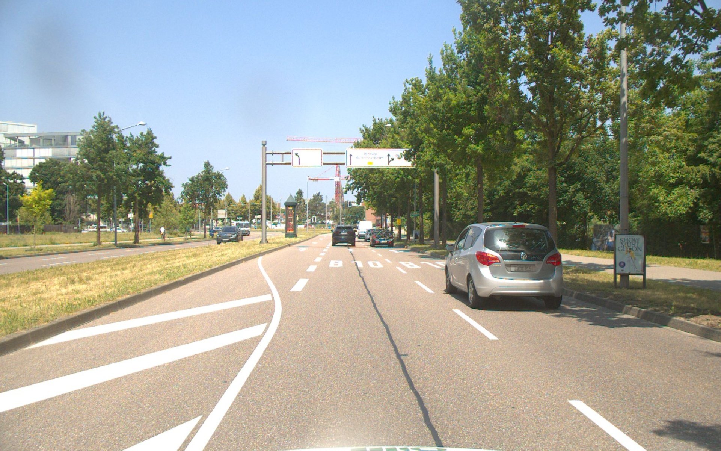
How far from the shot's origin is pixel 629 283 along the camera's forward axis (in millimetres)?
14141

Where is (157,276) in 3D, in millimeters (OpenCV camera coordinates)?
(-5384, 1331, 15645)

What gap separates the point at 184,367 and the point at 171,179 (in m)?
55.2

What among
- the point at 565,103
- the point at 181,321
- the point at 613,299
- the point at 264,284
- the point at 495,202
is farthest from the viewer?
the point at 495,202

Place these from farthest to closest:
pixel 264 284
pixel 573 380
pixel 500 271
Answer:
pixel 264 284 → pixel 500 271 → pixel 573 380

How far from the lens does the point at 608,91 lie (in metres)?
16.6

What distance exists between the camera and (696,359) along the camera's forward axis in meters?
7.12

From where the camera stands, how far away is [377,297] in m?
13.3

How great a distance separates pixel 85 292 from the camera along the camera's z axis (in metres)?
11.6

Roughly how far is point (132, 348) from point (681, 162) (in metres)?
28.0

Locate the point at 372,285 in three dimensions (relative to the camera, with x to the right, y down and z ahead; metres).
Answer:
(0.16, 1.59, 15.85)

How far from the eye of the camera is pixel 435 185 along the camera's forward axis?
143 ft

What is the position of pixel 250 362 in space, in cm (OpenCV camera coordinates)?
(-130, 150, 679)

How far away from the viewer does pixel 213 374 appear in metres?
6.19

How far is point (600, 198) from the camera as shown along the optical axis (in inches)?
1552

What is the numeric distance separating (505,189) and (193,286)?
36505 mm

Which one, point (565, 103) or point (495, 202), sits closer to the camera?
point (565, 103)

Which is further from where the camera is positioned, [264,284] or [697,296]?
[264,284]

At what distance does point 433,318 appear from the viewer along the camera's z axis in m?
10.3

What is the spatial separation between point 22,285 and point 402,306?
27.5 ft

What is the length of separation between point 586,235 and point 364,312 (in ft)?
115

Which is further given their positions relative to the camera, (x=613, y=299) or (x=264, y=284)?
(x=264, y=284)

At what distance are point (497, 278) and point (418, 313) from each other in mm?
1512
